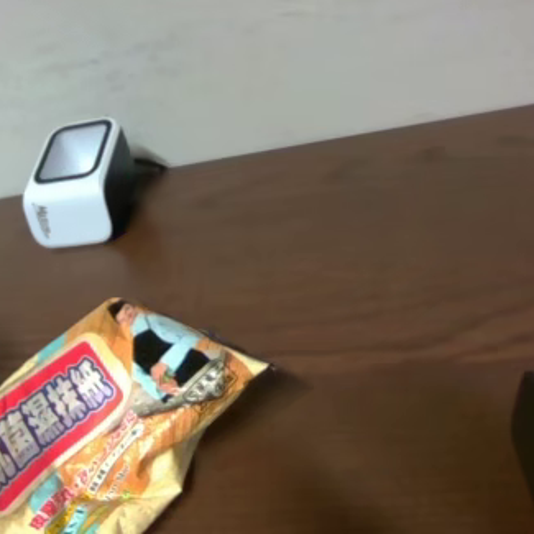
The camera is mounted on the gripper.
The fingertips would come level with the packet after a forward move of 128 millimetres.
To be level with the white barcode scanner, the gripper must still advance 407 millimetres.
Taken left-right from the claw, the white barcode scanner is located 142 millimetres left.
